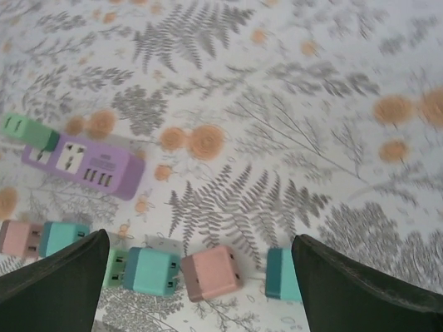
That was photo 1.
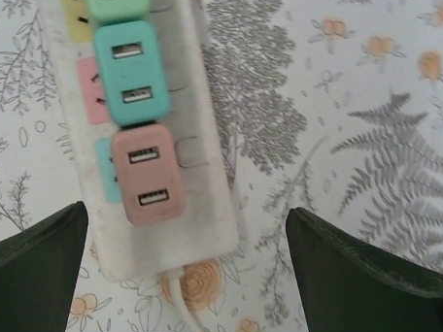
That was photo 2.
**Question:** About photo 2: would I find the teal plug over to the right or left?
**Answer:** left

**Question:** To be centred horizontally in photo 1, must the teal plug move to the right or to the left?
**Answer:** right

